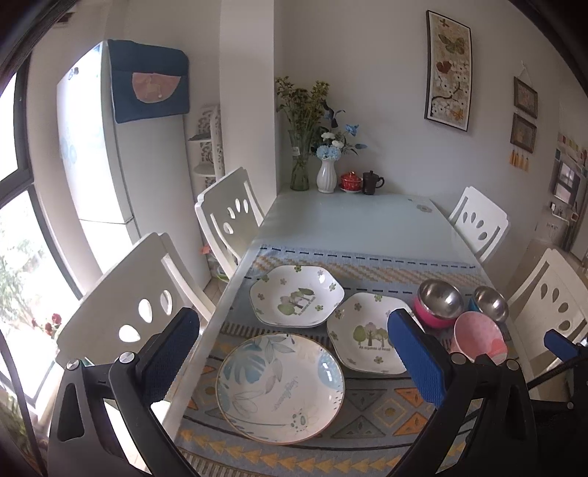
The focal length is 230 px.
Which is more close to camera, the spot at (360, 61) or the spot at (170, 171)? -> The spot at (360, 61)
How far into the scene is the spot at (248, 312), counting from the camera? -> About 45.4 cm
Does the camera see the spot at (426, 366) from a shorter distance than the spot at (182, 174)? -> Yep
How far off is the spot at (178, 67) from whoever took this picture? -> About 74.8 cm
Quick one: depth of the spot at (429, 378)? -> About 6.3 cm
